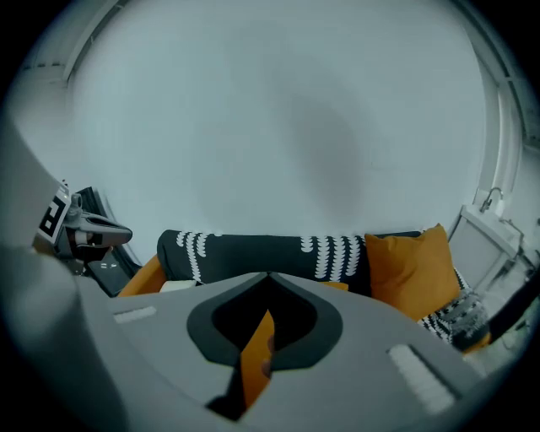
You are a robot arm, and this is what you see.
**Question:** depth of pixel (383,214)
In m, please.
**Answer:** Pixel (383,214) sits about 0.456 metres away.

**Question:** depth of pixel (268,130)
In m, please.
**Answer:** Pixel (268,130) sits about 0.382 metres away.

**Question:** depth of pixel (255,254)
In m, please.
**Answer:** Pixel (255,254) sits about 0.514 metres away.

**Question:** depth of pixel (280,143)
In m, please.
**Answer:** Pixel (280,143) sits about 0.397 metres away.

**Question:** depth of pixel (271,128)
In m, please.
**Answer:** Pixel (271,128) sits about 0.379 metres away.

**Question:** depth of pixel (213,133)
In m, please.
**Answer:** Pixel (213,133) sits about 0.400 metres away.

